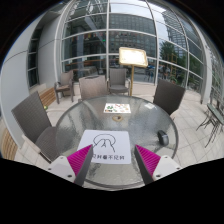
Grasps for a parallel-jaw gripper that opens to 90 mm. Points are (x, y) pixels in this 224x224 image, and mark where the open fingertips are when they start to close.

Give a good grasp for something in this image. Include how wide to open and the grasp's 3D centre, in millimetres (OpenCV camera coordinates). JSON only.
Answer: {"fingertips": [[156, 135], [169, 140]], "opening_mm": 89, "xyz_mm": [296, 154, 430]}

